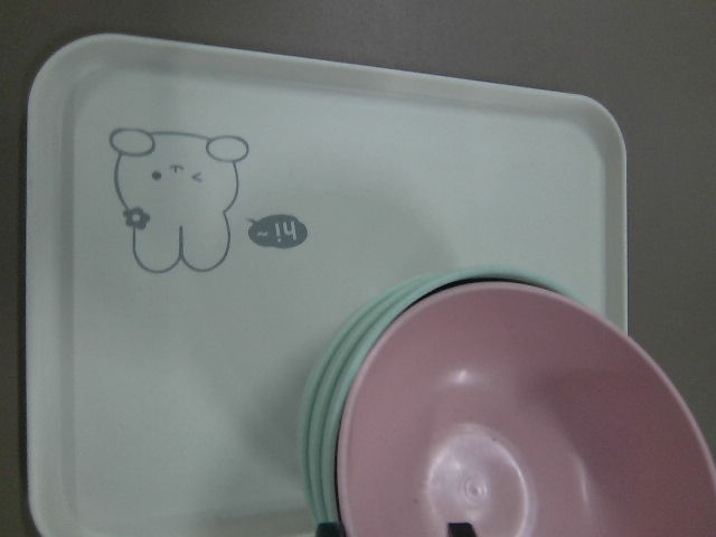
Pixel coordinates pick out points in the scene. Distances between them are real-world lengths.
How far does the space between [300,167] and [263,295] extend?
0.07 meters

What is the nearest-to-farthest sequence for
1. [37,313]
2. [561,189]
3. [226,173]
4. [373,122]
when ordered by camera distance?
[37,313], [226,173], [373,122], [561,189]

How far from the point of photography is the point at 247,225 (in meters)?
0.25

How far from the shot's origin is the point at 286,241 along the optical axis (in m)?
0.25

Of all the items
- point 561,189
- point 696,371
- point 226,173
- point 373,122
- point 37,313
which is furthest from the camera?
point 696,371

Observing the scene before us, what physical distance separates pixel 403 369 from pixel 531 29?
0.720ft

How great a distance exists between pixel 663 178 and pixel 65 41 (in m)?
0.34

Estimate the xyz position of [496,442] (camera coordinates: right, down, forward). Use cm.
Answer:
(6.1, 7.5, 23.0)

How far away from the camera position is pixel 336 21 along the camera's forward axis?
10.37 inches

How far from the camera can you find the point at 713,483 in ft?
0.65

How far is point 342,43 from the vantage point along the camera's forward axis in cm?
26.5

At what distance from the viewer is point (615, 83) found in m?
0.32

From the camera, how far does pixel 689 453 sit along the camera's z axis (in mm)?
203

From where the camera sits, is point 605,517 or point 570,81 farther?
point 570,81

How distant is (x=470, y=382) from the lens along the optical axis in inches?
8.88

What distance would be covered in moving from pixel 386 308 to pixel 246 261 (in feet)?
0.26

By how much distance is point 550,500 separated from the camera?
0.23 meters

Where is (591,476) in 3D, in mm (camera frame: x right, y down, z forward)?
(101, 89, 225)

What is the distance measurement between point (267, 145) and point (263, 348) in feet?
0.32

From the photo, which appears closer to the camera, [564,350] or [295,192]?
[564,350]

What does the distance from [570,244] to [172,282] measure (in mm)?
222

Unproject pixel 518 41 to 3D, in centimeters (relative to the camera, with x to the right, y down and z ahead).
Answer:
(9.2, -13.2, 29.9)
